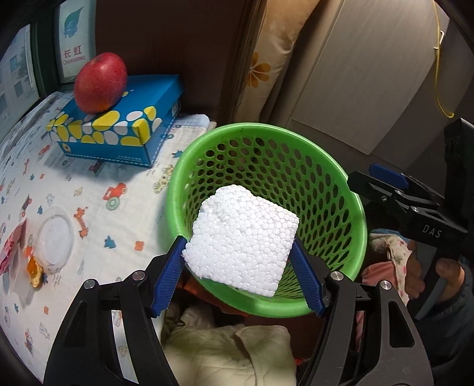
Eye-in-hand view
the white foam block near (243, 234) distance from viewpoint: 10.7 centimeters
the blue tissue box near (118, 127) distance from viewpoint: 17.8 centimeters
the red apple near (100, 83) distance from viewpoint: 14.8 centimeters
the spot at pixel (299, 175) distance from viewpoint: 32.3 centimeters
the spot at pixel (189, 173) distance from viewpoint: 22.2 centimeters
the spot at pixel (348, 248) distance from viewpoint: 21.0 centimeters
